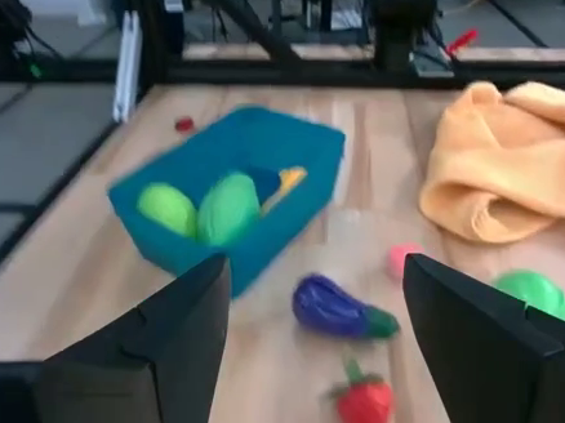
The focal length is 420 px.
**Which side of the fingers is the red toy strawberry located at column 365, row 396 on, and how far over? (in mm) A rough figure will do. Just the number. Positive means right.**
32

**Compute the distance along the gripper's forward axis from the finger tips to the red toy strawberry located at column 365, row 396. (in mm) A rough figure will do. Just the number.**
84

**I'm the arm. In my wrist camera, how far is the red toy strawberry located at column 365, row 396 above or below where I'm pointing? (in mm) A rough figure will do. Just the number. Positive means down.**
129

